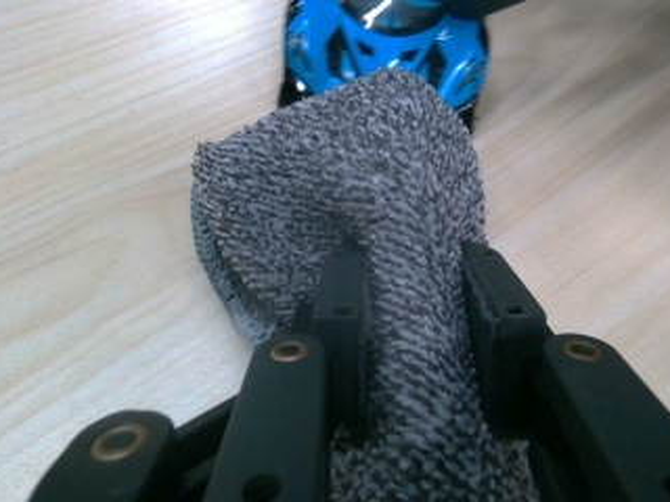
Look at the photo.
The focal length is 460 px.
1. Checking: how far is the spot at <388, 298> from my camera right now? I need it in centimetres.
roughly 7.7 centimetres
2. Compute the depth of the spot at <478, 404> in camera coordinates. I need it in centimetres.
roughly 7.3 centimetres
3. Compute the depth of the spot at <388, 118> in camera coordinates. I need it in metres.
roughly 0.091 metres
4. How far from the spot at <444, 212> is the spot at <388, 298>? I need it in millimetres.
roughly 21 millimetres
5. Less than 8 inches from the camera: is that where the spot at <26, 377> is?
yes
